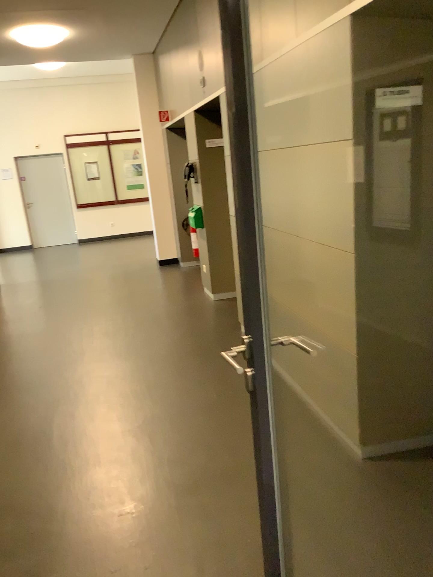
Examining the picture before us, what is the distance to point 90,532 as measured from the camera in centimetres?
215

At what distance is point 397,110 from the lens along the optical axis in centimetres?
211

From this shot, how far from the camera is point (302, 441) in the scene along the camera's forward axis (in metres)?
2.68

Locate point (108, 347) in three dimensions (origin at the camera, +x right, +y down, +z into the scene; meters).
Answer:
(-0.98, 0.59, 4.38)

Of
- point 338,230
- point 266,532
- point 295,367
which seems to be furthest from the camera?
point 295,367

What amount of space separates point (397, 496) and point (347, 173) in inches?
59.1

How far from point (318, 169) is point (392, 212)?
443mm

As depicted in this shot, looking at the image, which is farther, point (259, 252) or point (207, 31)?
point (207, 31)

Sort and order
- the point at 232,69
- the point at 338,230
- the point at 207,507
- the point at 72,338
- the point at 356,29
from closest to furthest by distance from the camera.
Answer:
the point at 232,69
the point at 356,29
the point at 207,507
the point at 338,230
the point at 72,338

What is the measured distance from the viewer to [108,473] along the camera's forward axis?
2549 millimetres

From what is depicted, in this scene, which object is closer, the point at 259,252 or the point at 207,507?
the point at 259,252

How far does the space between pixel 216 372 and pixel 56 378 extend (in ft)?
4.20

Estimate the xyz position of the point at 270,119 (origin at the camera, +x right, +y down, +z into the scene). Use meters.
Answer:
(0.33, -0.97, 2.85)

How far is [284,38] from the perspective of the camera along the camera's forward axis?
2494 mm

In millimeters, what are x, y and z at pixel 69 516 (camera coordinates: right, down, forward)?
(-687, 1104, 2258)

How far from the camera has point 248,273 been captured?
1283 mm

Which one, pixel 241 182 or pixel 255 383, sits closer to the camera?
pixel 241 182

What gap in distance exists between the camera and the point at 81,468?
103 inches

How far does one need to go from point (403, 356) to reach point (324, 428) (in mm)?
671

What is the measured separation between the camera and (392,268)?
2279mm

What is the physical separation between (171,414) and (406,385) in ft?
4.78

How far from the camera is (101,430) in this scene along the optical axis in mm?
2977

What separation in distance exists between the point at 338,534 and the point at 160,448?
111cm
